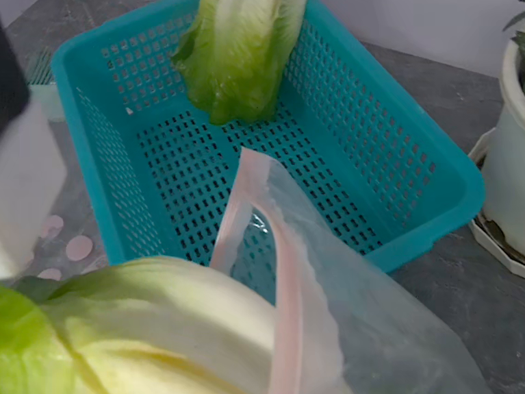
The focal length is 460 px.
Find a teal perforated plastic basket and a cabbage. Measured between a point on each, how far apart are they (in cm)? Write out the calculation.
Teal perforated plastic basket: pixel (391, 181), depth ≈ 40.4 cm
Cabbage: pixel (235, 44), depth ≈ 44.3 cm
Offset across the image ≈ 18.5 cm
Depth offset = 44.3 − 40.4 = 3.9 cm
Distance = √(offset across the image² + depth offset²) = √(18.5² + 3.9²) = 18.9 cm
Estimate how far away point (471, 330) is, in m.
0.375
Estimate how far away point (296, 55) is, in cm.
50.2
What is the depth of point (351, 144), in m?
0.446
